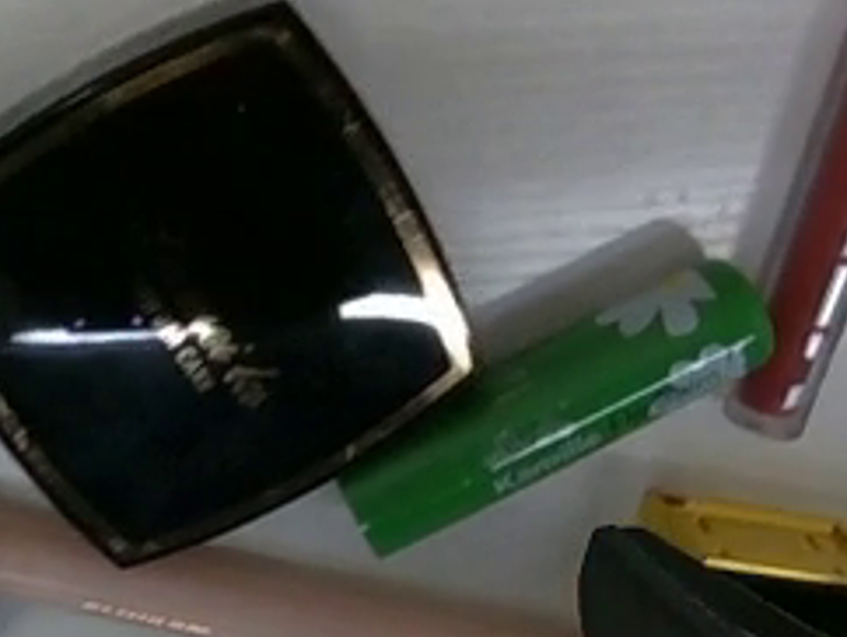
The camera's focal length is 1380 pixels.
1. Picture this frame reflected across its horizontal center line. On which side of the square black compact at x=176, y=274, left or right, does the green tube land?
right
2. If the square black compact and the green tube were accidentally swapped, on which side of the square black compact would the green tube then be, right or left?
left
